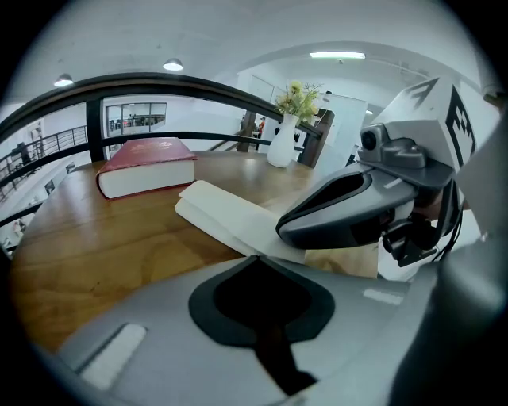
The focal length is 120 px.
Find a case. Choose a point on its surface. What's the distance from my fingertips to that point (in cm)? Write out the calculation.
Where the fingertips would meet: at (263, 255), depth ≈ 11.0 cm
Case: at (225, 213), depth ≈ 12.9 cm
Ahead = object depth - fingertip depth = 12.9 - 11.0 = 1.9 cm
Right of the fingertips ≈ -4.0 cm
Down from the fingertips ≈ -3.9 cm
Total distance = sqrt(ahead^2 + right^2 + down^2) = sqrt(1.9^2 + (-4.0)^2 + (-3.9)^2) = 5.9 cm
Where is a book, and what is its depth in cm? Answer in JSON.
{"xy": [146, 162], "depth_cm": 14.2}
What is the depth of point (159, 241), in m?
0.104
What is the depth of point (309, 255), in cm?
13.4
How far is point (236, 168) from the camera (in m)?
0.333
